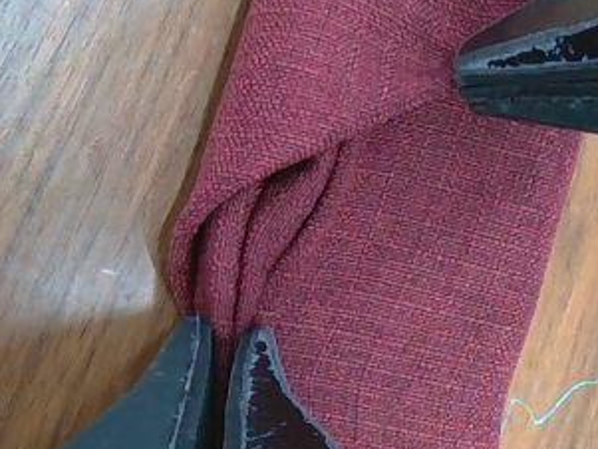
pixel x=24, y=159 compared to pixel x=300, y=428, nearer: pixel x=300, y=428
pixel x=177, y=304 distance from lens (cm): 15.2
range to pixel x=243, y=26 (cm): 15.9
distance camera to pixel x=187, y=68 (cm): 15.3
